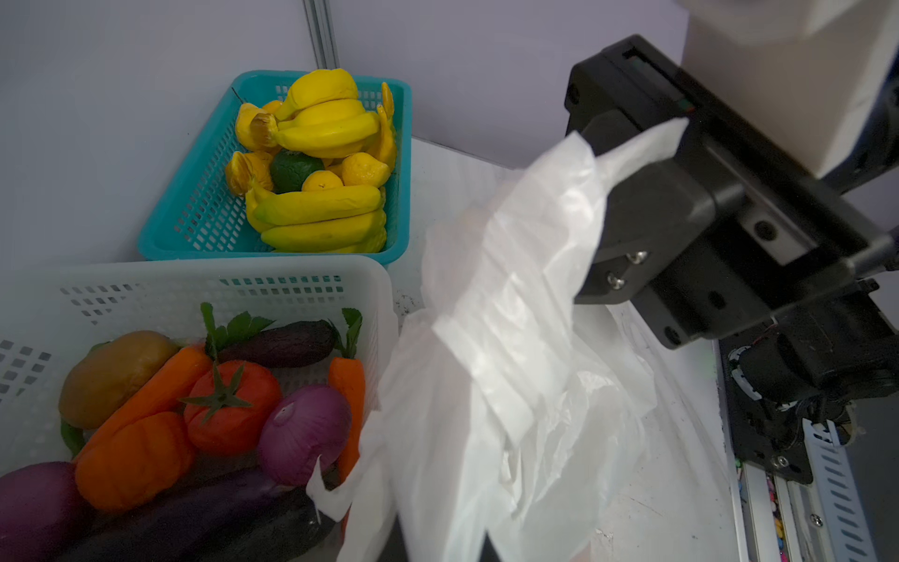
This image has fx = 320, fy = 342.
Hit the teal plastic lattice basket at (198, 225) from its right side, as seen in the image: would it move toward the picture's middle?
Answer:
no
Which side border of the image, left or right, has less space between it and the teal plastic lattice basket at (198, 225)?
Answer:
left
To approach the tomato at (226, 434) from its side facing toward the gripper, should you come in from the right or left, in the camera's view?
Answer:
right
